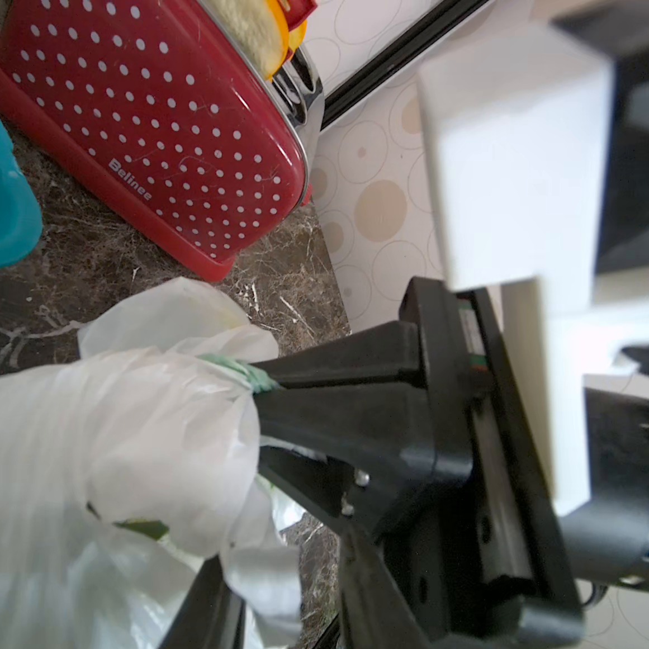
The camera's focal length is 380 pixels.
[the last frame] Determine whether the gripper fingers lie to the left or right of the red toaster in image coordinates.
right
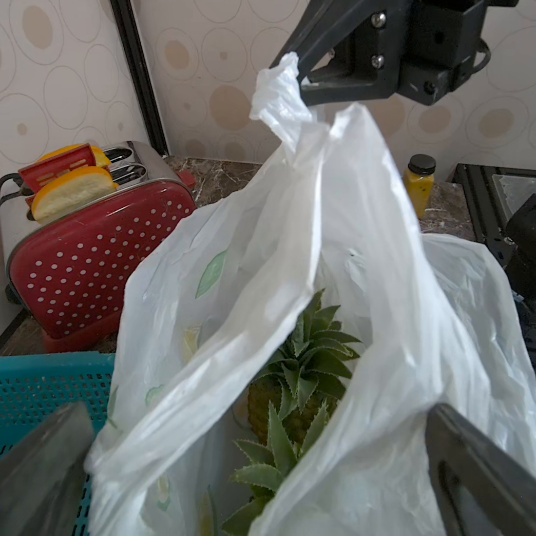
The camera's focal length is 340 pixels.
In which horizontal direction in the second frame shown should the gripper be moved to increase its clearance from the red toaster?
right
